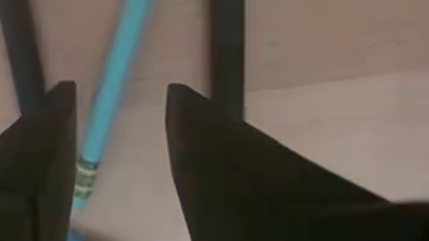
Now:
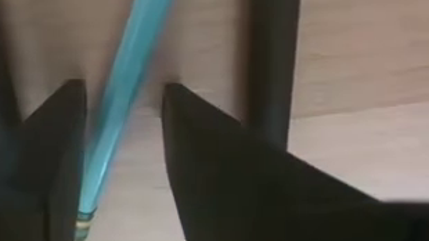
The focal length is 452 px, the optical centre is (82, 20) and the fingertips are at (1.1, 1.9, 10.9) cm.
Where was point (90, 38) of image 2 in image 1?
[94, 25]
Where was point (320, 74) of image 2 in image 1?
[265, 56]
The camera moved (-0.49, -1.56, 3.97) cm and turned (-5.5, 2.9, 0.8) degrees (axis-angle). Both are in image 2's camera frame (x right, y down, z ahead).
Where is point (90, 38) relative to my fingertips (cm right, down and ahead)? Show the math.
Same point in image 1: (94, 25)
Lens distortion: small
With the camera's turn undone = (94, 25) rotated by (5.5, -2.9, -0.8) degrees = (71, -18)
Shift in y = -18 - 38 = -56 px
Pixels from centre = -18 - 20 = -38 px
Depth = (focal length * move down - pixels from centre * move ahead) / shift = (452 * (-1.56) - (-38) * 3.97) / (-56) = (-705.12 - (-150.86)) / (-56) = -554.26 / (-56) = 9.9 cm
Right of the camera = (x - centre x) * depth / focal length = (90 - 82) * 9.9 / 452 = 0.2 cm
Down from the camera = (y - centre y) * depth / focal length = (38 - 20) * 9.9 / 452 = 0.4 cm
Offset = (right, down, depth) - fingertips = (0.2, 0.4, 9.9) - (1.1, 1.9, 10.9) = (-0.9, -1.5, -1.0) cm
Between the fingers? maybe
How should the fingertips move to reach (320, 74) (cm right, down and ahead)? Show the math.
Same point in image 1: (265, 56)
Lens distortion: small
With the camera's turn undone = (265, 56) rotated by (5.5, -2.9, -0.8) degrees = (239, 10)
Shift in x = 239 - 320 = -81 px
Pixels from centre = 239 - 82 = 157 px
Depth = (focal length * move right - pixels from centre * move ahead) / shift = (452 * (-0.49) - 157 * 3.97) / (-81) = (-221.48 - 623.29) / (-81) = -844.77 / (-81) = 10.4 cm
Right of the camera = (x - centre x) * depth / focal length = (320 - 82) * 10.4 / 452 = 5.5 cm
Down from the camera = (y - centre y) * depth / focal length = (74 - 20) * 10.4 / 452 = 1.2 cm
Offset = (right, down, depth) - fingertips = (5.5, 1.2, 10.4) - (1.1, 1.9, 10.9) = (4.4, -0.7, -0.5) cm
Between the fingers? maybe
